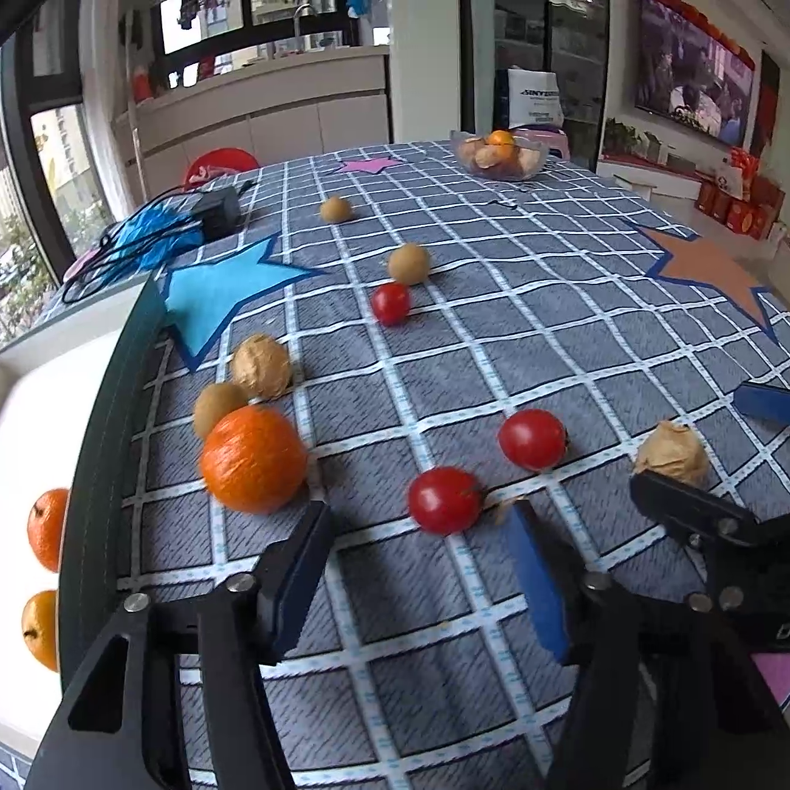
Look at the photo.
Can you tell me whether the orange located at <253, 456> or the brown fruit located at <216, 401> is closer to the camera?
The orange.
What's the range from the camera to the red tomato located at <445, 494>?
~11.3 cm.
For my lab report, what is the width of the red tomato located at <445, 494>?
~2.4 cm.
